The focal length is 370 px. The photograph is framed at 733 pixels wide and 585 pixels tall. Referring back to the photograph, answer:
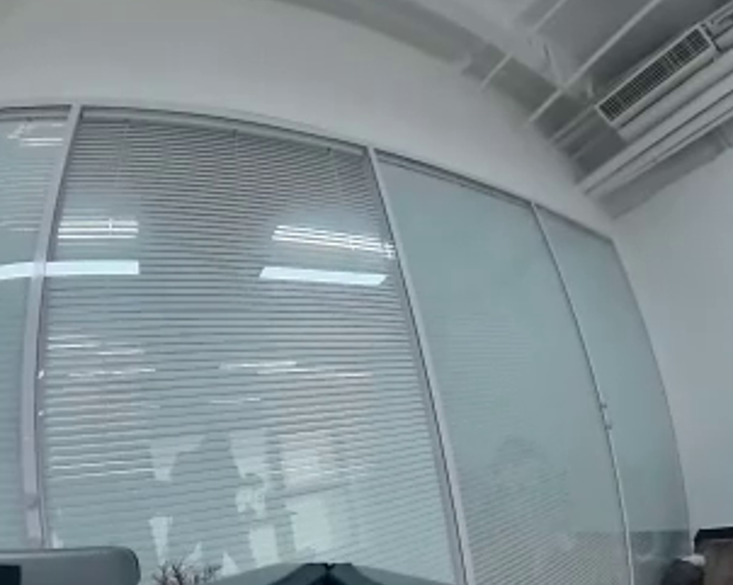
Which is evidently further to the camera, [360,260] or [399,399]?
[360,260]

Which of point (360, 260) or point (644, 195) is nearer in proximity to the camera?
point (360, 260)

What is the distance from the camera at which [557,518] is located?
113.3 cm

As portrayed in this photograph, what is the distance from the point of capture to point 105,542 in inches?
21.17

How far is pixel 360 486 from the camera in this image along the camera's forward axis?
873 millimetres

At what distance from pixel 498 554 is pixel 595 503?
661mm

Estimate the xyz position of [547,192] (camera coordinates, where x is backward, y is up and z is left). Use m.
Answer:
(-2.217, 0.645, -1.108)

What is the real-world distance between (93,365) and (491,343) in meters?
1.287

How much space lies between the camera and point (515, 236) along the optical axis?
181.1 centimetres

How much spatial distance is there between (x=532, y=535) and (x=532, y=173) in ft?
6.641

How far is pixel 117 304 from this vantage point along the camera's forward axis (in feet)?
2.656

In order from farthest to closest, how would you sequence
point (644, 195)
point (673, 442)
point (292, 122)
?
point (644, 195) > point (673, 442) > point (292, 122)

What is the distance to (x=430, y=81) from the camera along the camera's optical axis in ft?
7.141

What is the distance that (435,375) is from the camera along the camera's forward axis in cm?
115.2

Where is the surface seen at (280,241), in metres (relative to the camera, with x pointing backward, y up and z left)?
(-1.133, 0.162, 0.263)

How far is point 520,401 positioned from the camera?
1.296 m

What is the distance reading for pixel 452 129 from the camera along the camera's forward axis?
1.974 meters

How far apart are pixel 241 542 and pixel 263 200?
100.9 centimetres

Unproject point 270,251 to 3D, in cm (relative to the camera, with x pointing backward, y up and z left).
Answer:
(-109.7, 13.0, 28.5)

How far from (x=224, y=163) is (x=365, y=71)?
109.2 cm

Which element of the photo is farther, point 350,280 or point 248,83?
point 248,83

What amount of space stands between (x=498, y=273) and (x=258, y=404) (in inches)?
46.26

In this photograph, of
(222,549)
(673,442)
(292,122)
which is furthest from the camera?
(673,442)
